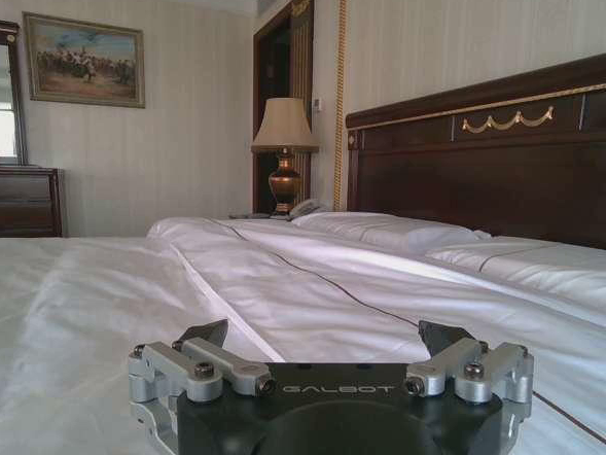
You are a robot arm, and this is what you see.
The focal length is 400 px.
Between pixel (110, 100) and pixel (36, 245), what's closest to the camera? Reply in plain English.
Between pixel (110, 100) and pixel (36, 245), the one that comes first in depth is pixel (36, 245).
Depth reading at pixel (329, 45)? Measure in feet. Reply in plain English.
The range from the camera to pixel (329, 45) is 8.0 feet.
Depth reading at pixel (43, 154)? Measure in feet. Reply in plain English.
Along the camera's viewing axis, pixel (43, 154) is 10.0 feet out.
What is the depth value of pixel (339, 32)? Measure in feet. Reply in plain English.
From the viewpoint of this photo, pixel (339, 32) is 7.7 feet away.
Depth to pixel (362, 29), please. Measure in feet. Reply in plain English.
In this image, the depth of pixel (362, 29) is roughly 7.0 feet.
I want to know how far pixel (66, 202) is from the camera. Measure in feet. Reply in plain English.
The distance from the camera to pixel (66, 202) is 10.3 feet.
